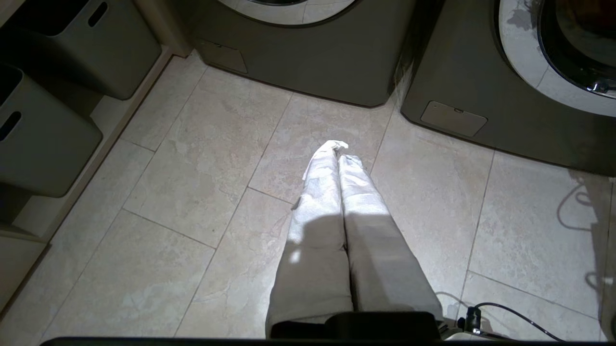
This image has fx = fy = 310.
* **greater camera distance (point (51, 85), point (56, 162)):** point (51, 85)
* **point (512, 114) z distance from camera:** 80.8 centimetres
* **distance camera to point (422, 124):** 100.9 centimetres
* **Euclidean point (512, 114)–point (51, 85):** 150.0 centimetres
* **point (455, 139) depth estimate:** 100.4 centimetres
